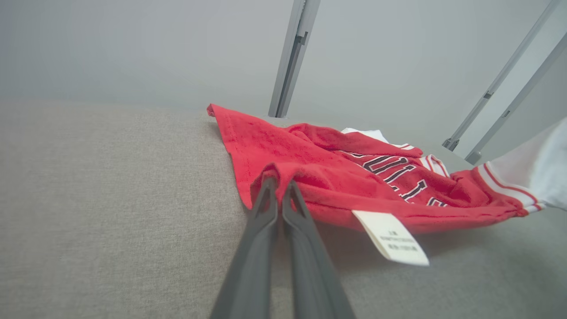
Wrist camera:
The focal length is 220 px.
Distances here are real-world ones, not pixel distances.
Input: Say how far the spot at pixel (236,103) is from the spot at pixel (199,89). A rough figure will do.
Output: 11 cm
Input: Can you tell me which is farther away, the spot at pixel (48,157) or the spot at pixel (281,84)?
Output: the spot at pixel (281,84)
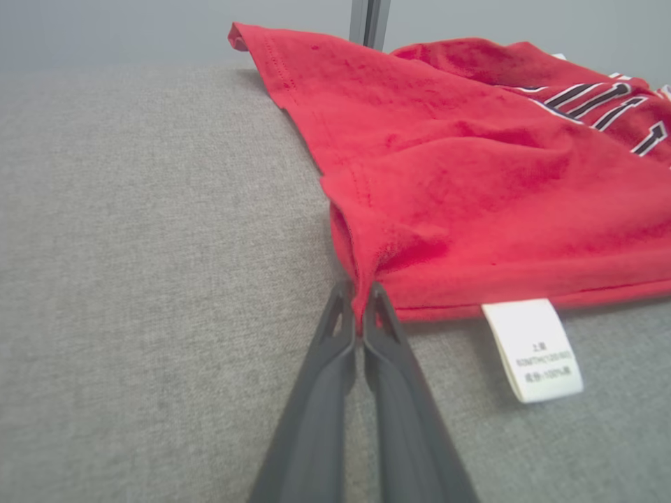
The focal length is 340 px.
Input: Say how far the spot at pixel (344,252) is from the garment at pixel (477,174). A rough figure will do.
Output: 8 cm
Input: Can you tell me which is farther away, the garment at pixel (477,174) or the spot at pixel (344,252)?
Output: the garment at pixel (477,174)
